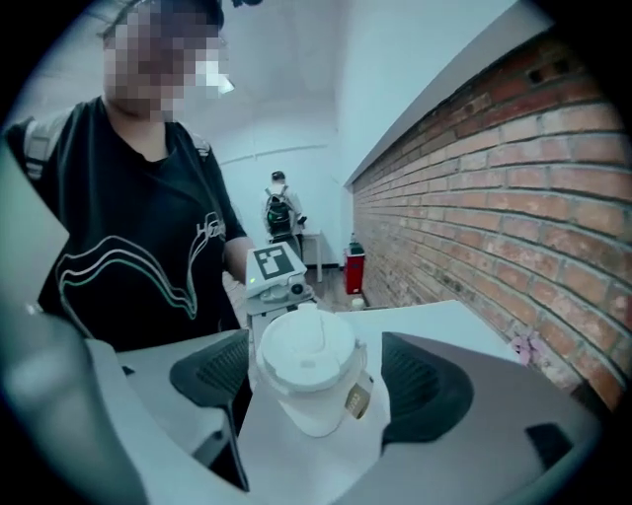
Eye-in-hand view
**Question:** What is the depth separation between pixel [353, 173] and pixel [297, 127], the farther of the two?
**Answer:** 62 cm.

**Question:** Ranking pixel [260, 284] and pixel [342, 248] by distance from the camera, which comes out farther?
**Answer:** Pixel [342, 248].

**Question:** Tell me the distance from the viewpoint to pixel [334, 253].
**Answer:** 245 cm.

